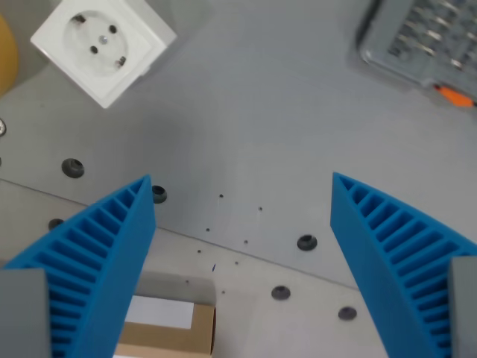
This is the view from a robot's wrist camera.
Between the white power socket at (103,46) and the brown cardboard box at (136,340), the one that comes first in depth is the white power socket.
